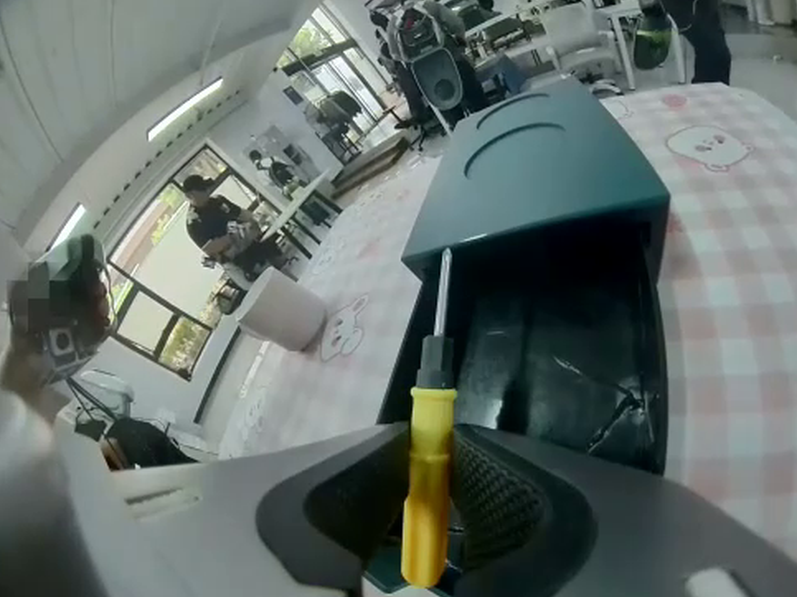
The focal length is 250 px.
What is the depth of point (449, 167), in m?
0.200
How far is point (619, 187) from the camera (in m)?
0.094
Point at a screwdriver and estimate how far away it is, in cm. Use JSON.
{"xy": [431, 431], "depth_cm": 9.6}
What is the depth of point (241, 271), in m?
2.108
